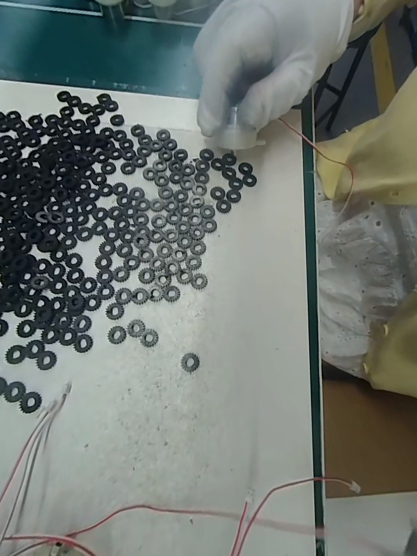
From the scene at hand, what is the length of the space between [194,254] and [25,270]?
0.109 m

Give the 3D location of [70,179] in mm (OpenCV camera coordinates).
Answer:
(-100, -71, 184)

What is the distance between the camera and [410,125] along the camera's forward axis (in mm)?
176

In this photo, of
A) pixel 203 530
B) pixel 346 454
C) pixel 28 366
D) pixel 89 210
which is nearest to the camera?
pixel 203 530

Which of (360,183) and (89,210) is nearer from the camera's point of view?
(89,210)

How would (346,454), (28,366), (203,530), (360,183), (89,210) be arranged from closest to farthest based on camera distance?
(203,530)
(28,366)
(89,210)
(360,183)
(346,454)

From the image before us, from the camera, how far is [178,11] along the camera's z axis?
0.242 metres

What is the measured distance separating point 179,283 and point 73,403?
3.59 inches

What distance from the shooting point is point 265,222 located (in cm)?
18.3

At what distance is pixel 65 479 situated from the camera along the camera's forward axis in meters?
0.133

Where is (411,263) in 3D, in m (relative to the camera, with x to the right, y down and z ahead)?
(0.159, -0.011, 0.199)

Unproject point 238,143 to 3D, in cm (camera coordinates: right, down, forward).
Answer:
(2.1, -9.5, 18.1)

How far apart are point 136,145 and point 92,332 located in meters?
0.143

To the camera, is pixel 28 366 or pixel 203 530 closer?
pixel 203 530

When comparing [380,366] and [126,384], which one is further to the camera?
[380,366]

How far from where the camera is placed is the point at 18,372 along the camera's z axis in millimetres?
146

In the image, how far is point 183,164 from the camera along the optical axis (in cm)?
19.5

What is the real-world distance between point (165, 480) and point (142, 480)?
1.3 centimetres

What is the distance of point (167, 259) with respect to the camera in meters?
0.171

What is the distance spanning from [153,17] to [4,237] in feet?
0.814

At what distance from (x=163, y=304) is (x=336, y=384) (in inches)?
11.59

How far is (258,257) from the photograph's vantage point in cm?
17.5

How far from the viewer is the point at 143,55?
9.21 inches
